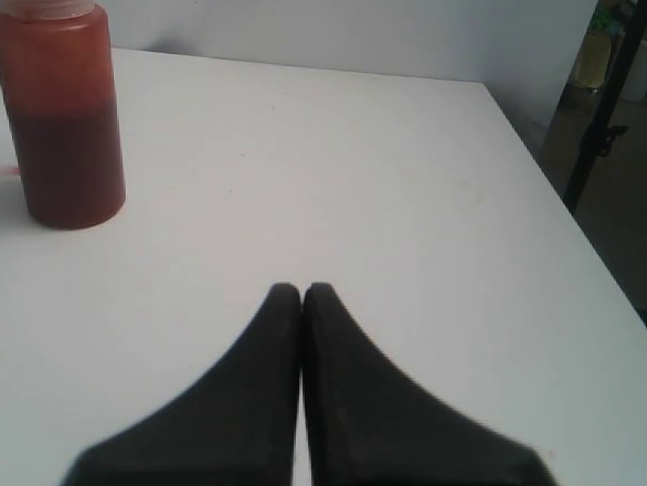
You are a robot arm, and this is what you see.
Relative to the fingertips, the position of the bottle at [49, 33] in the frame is higher.
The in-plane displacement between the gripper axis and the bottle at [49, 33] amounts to 14.9 cm to the left and 5.1 cm up.
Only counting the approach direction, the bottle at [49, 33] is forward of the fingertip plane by 25.5 cm.
